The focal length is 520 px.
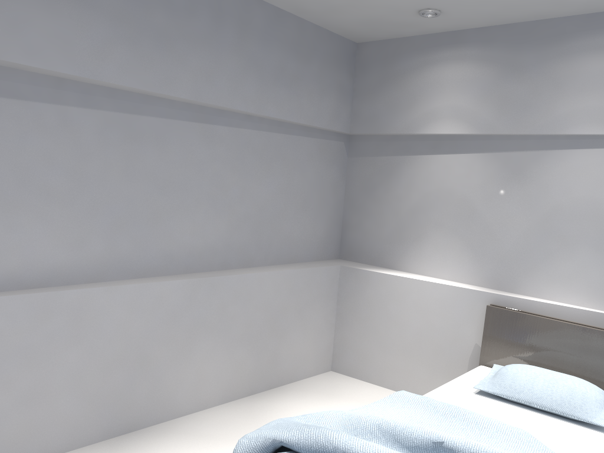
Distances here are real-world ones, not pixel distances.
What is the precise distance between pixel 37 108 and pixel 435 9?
2479 millimetres

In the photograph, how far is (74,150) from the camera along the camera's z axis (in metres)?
2.80

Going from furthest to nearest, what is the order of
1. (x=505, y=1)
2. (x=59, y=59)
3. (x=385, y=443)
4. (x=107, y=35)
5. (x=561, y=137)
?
(x=561, y=137)
(x=505, y=1)
(x=107, y=35)
(x=59, y=59)
(x=385, y=443)

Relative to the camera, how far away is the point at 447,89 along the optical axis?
12.7 feet

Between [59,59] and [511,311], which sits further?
[511,311]

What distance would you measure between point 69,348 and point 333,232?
241cm

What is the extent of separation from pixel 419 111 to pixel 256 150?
1.30 metres

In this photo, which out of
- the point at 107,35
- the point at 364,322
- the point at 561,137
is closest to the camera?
the point at 107,35

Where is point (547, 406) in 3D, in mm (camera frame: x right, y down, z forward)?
(1308, 959, 2785)

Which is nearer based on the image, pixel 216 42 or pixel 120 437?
pixel 120 437

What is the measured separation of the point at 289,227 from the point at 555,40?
226cm

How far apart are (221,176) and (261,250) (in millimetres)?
687

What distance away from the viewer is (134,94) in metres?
3.02

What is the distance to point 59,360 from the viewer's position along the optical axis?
2761 mm

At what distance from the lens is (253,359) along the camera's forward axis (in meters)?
3.75

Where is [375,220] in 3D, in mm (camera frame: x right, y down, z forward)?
(620, -52, 4417)

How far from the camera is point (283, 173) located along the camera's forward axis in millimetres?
4016

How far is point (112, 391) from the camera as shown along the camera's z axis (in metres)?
3.00

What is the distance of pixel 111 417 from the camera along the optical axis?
3.01 m

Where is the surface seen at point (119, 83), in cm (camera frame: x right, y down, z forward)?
(-97, -76, 279)

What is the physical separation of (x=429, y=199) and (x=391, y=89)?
0.93 metres

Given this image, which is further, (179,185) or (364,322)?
(364,322)

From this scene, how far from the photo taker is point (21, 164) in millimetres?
2609
